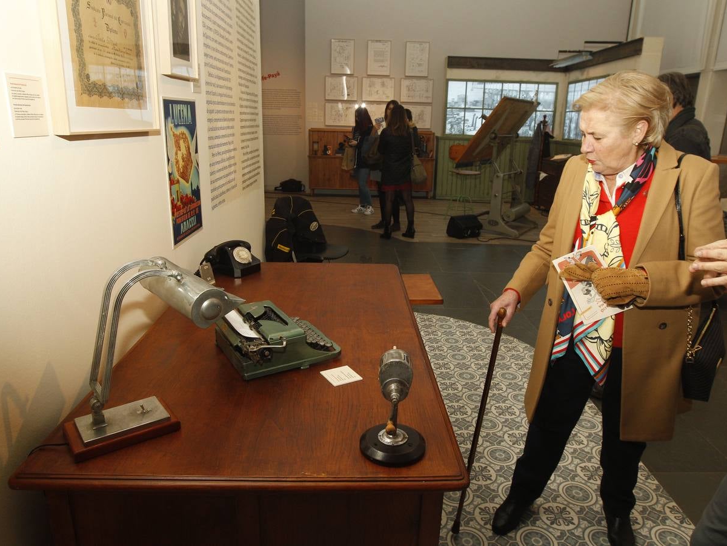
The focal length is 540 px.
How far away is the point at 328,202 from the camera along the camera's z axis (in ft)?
33.4

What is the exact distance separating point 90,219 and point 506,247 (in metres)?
5.90

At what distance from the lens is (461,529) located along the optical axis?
81.7 inches

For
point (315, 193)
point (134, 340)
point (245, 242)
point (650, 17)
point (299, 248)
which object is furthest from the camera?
point (315, 193)

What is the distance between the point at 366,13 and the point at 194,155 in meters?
8.96

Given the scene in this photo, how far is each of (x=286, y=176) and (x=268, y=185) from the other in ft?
1.35

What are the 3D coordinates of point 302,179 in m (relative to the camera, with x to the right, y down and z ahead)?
(-1.28, -1.95, 11.27)

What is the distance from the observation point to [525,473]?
1.99 metres

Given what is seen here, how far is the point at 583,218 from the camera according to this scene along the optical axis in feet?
5.59

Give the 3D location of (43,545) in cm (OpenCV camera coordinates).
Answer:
(-78, 66, 132)

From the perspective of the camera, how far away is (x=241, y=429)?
1.24 metres

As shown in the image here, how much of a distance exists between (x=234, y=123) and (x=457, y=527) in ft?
7.73

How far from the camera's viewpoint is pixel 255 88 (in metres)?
3.72

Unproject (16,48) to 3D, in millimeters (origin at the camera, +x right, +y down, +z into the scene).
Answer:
(-725, -468, 1125)

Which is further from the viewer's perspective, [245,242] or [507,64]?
[507,64]

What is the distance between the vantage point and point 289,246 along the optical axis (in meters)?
3.65

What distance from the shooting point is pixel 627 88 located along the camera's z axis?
1542 mm

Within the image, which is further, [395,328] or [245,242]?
[245,242]

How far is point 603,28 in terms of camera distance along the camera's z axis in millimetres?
9985

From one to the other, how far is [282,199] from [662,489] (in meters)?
2.84

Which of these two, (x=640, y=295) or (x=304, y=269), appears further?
(x=304, y=269)

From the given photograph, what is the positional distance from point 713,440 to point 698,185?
1.76 meters

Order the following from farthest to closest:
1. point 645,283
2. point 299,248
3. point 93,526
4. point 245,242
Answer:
point 299,248 → point 245,242 → point 645,283 → point 93,526
